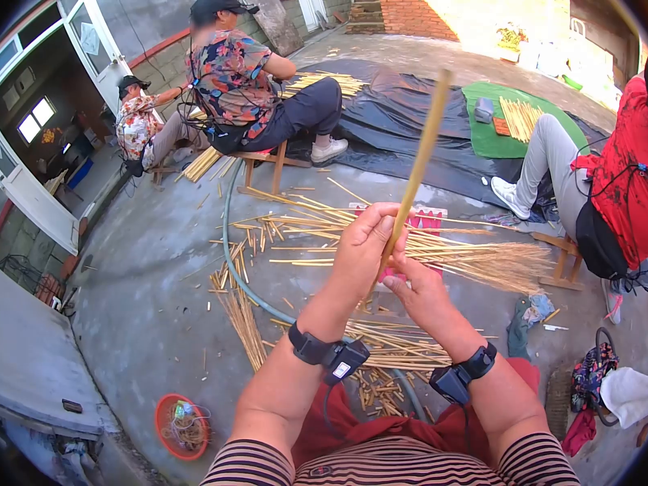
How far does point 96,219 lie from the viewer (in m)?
1.60

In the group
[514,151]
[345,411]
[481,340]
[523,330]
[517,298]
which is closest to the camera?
[481,340]

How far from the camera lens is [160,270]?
44.68 inches

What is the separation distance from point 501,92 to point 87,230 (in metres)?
3.57

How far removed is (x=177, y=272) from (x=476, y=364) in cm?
125.2

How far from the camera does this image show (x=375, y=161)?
48.31 inches

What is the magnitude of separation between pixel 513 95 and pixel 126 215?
295.3 centimetres

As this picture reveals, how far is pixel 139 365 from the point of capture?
0.86 metres

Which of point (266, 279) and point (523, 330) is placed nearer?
point (523, 330)

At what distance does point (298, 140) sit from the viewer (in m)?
1.50

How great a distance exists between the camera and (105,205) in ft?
5.45

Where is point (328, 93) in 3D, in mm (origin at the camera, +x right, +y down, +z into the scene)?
(21, -640, 932)

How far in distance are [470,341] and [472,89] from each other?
5.301 feet

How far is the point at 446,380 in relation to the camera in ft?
0.85

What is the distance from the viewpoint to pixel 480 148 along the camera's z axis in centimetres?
102.4

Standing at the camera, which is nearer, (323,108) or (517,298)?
(517,298)

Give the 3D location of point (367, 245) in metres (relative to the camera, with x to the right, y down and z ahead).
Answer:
(0.047, 0.003, 0.268)

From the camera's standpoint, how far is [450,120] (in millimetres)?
1148

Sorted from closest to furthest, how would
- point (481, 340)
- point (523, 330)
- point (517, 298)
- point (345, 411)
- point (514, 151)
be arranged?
point (481, 340), point (345, 411), point (523, 330), point (517, 298), point (514, 151)

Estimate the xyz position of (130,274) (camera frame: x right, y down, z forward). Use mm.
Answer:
(-1188, 194, 1186)

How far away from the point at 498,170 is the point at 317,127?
93.1 centimetres

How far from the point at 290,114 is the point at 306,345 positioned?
92.0cm
